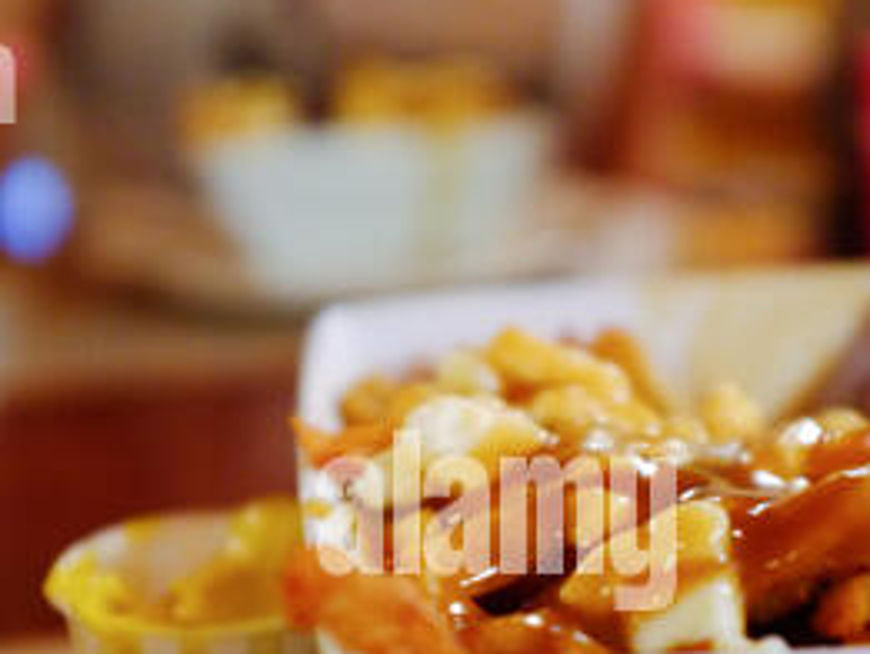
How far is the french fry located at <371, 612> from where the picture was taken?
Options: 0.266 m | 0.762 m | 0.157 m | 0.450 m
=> 0.450 m
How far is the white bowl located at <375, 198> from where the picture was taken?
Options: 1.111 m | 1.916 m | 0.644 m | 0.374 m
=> 1.111 m
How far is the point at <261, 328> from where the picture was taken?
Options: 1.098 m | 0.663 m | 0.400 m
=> 1.098 m
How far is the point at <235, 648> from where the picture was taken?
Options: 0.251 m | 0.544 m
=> 0.544 m
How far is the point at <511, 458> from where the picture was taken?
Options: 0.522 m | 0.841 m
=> 0.522 m
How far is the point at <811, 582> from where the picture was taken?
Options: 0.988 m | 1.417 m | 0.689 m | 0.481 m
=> 0.481 m
